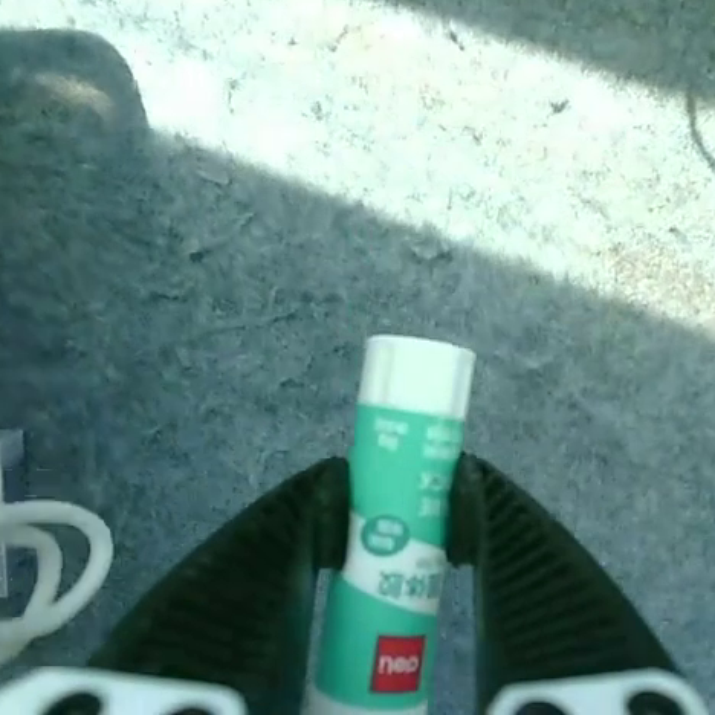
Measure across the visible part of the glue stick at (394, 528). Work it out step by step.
Real size ≈ 1.8 cm
Endpoints: (348, 522), (445, 536)
Size in the image = √((445 − 348)² + (536 − 522)²) = 98 px
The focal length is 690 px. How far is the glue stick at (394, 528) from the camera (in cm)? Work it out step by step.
Depth = focal length × real size / size in the image = 690 × 1.8 / 98 = 12.7 cm
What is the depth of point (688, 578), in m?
0.251
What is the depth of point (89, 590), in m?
0.245
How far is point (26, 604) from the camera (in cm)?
26.0
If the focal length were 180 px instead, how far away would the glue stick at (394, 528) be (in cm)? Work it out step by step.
Depth = focal length × real size / size in the image = 180 × 1.8 / 98 = 3.3 cm
